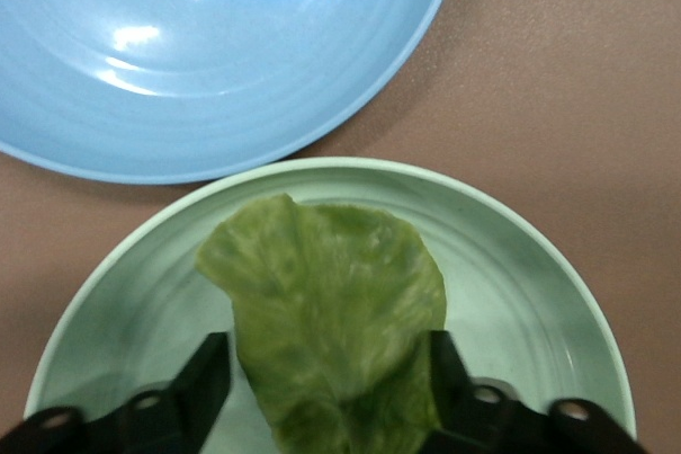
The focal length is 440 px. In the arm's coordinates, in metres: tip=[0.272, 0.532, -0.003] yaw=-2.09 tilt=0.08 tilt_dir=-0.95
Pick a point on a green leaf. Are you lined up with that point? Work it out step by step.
Green leaf: pixel (334, 285)
Going straight down, the gripper lands at: (329, 344)
Error right in the picture ≈ 0.003 m
Error up in the picture ≈ 0.028 m
Picture right, in the arm's axes = (cos(yaw), sin(yaw)) = (cos(-2.09), sin(-2.09)) = (-0.496, -0.868)
Picture up, in the arm's axes = (-sin(yaw), cos(yaw)) = (0.868, -0.496)
Move = error right * picture right + error up * picture up = 0.003 * (-0.496, -0.868) + 0.028 * (0.868, -0.496) = (0.023, -0.016) m
Goal = tip + move = (0.272, 0.532) + (0.023, -0.016) = (0.295, 0.516) m
Distance to move = sqrt(0.023^2 + (-0.016)^2) = 0.028 m
Lined up (within 0.02 m)? 0.028 >= 0.02, so no
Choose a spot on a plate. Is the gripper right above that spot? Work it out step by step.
Plate: pixel (173, 49)
Going straight down, the gripper lands at: (329, 344)
Error right in the picture ≈ -0.052 m
Error up in the picture ≈ 0.109 m
Picture right, in the arm's axes = (cos(yaw), sin(yaw)) = (cos(-2.09), sin(-2.09)) = (-0.496, -0.868)
Picture up, in the arm's axes = (-sin(yaw), cos(yaw)) = (0.868, -0.496)
Move = error right * picture right + error up * picture up = -0.052 * (-0.496, -0.868) + 0.109 * (0.868, -0.496) = (0.120, -0.009) m
Goal = tip + move = (0.272, 0.532) + (0.120, -0.009) = (0.392, 0.523) m
Distance to move = sqrt(0.120^2 + (-0.009)^2) = 0.120 m
Lined up (within 0.02 m)? 0.120 >= 0.02, so no
